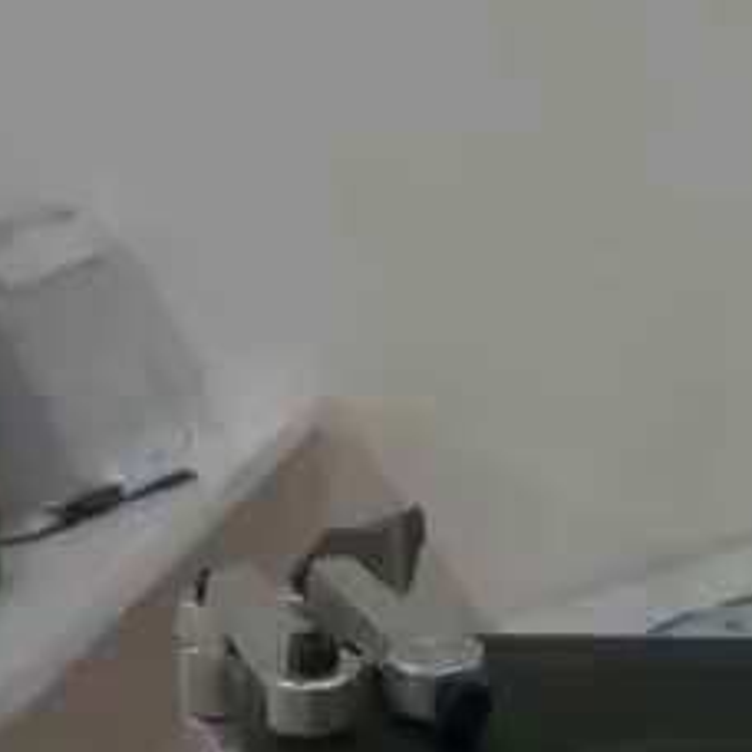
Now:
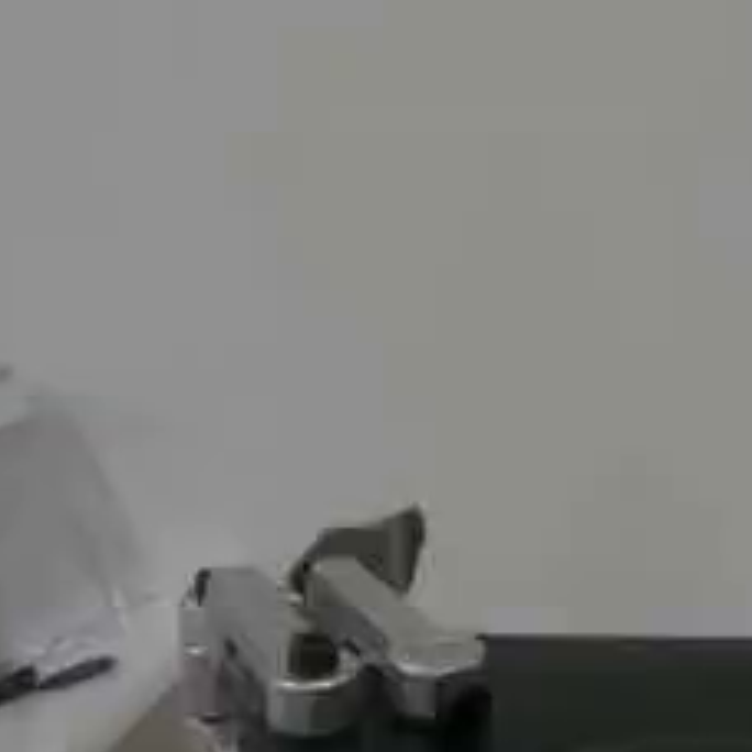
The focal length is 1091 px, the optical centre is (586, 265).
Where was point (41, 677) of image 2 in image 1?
[127, 492]
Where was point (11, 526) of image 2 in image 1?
[86, 360]
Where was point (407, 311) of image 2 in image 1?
[451, 136]
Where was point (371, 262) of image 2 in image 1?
[413, 88]
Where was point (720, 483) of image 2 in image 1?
out of view
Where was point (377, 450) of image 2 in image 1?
[429, 274]
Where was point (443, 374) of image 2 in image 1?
[489, 196]
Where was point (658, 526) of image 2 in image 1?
[704, 336]
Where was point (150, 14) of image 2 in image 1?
out of view
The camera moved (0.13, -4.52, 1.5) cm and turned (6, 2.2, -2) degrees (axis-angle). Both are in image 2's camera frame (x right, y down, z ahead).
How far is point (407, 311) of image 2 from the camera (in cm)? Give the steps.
Match in image 1: (451, 136)
Lens distortion: small
With the camera's turn undone = (451, 136) rotated by (-6, -2.2, 2) degrees = (412, 245)
Parallax in y = 245 - 311 = -66 px
Pixels from centre = 245 - 265 = -20 px
Depth = (focal length · move down - pixels from centre · move ahead) / parallax = (1091 · (-4.52) - (-20) · 1.5) / (-66) = (-4931.32 - (-30)) / (-66) = -4901.32 / (-66) = 74.3 cm
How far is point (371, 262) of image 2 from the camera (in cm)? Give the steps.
Match in image 1: (413, 88)
Lens distortion: small
With the camera's turn undone = (413, 88) rotated by (-6, -2.2, 2) degrees = (376, 196)
Parallax in y = 196 - 262 = -66 px
Pixels from centre = 196 - 265 = -69 px
Depth = (focal length · move down - pixels from centre · move ahead) / parallax = (1091 · (-4.52) - (-69) · 1.5) / (-66) = (-4931.32 - (-103.5)) / (-66) = -4827.82 / (-66) = 73.1 cm
